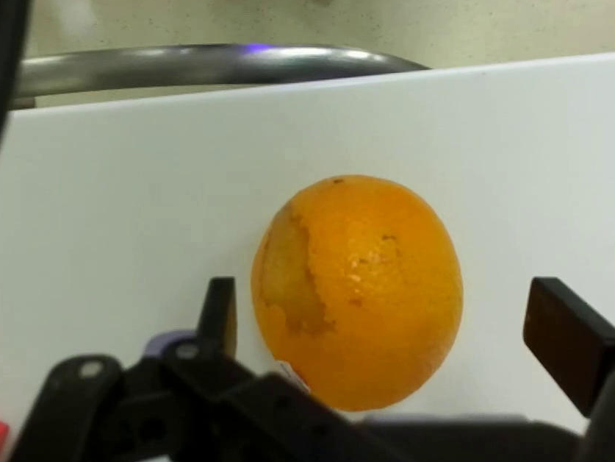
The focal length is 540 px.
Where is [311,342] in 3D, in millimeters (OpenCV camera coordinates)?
(1, 38, 186)

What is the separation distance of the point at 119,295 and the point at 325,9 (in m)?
0.954

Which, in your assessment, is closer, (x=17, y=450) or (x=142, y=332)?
(x=17, y=450)

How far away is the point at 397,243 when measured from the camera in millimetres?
187

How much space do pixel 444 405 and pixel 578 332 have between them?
0.161 meters

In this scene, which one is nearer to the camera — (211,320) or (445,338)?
(211,320)

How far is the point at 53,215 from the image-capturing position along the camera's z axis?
25.7cm

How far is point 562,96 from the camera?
0.257 meters

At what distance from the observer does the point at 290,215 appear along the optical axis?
203 mm

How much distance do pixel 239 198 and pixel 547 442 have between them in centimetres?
18.8

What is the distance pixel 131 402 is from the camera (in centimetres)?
10.8

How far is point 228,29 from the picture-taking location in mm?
1078

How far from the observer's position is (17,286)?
0.862 feet

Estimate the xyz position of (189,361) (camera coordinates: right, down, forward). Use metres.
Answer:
(-0.024, 0.027, 0.110)

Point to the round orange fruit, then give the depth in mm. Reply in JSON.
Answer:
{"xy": [358, 291], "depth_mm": 180}

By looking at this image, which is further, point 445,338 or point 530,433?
point 445,338

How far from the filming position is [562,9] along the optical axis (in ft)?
3.646

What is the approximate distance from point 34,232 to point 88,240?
27 mm
